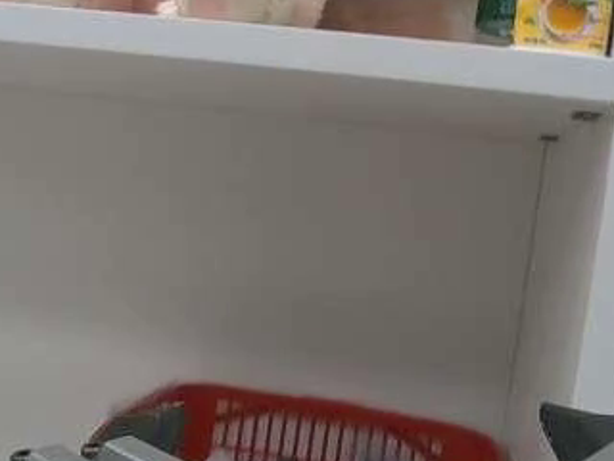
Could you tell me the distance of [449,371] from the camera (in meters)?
0.56

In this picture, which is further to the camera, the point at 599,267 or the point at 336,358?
the point at 336,358

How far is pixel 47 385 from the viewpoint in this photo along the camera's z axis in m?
0.62

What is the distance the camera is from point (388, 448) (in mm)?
555

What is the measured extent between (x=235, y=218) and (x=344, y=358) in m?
0.14

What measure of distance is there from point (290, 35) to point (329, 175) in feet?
0.81

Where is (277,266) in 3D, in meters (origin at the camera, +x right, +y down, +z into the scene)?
(-0.022, 0.027, 0.577)

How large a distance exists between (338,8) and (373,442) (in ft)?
1.03

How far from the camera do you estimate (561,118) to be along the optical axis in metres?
0.38

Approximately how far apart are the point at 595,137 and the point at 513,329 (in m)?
0.23

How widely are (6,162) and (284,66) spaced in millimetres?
369

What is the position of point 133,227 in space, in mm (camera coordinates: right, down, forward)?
(-136, -2, 597)

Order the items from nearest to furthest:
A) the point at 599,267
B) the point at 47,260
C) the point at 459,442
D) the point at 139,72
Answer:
the point at 599,267 → the point at 139,72 → the point at 459,442 → the point at 47,260

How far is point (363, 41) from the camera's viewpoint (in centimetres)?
32.0

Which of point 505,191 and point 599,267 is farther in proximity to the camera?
point 505,191

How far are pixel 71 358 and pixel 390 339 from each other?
0.26 m

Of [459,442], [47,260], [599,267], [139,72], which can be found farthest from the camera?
[47,260]

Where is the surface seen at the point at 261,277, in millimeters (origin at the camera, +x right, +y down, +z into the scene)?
(-34, 36, 580)

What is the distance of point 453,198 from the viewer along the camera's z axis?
0.55 m

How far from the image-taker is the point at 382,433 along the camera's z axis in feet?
1.83

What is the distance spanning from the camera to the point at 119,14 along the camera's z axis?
1.117 feet

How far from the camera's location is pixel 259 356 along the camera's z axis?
583 millimetres
